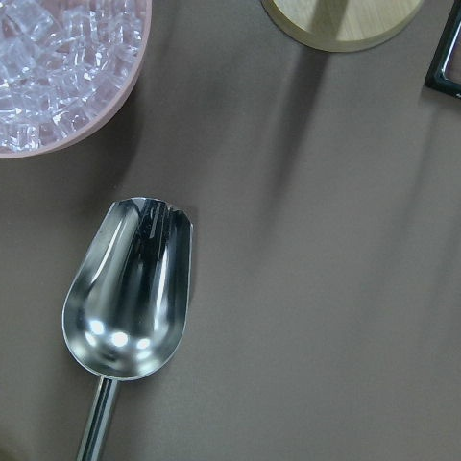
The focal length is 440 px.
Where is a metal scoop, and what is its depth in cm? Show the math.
Position in the image: (125, 309)
Opposite edges: (64, 304), (171, 355)
Span in pixels = √((171 − 64)² + (355 − 304)²) = 119 px
True span ≈ 9.6 cm
Depth = focal length × true span ÷ span in pixels = 440 × 9.6 ÷ 119 = 35.5 cm
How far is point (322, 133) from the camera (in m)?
0.383
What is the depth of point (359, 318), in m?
0.386
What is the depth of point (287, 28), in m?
0.379
